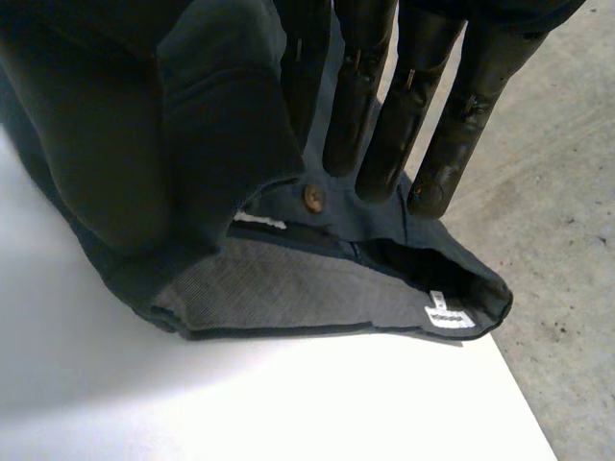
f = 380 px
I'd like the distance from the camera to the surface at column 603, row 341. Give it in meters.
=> Approximately 0.428 m
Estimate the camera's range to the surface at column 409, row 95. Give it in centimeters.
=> Approximately 12.4 cm
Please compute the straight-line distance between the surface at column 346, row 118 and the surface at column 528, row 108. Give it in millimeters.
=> Approximately 504 mm
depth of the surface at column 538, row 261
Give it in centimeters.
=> Approximately 48.2 cm
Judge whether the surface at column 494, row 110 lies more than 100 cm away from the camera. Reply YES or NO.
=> NO
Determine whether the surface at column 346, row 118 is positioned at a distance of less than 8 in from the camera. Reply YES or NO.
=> YES
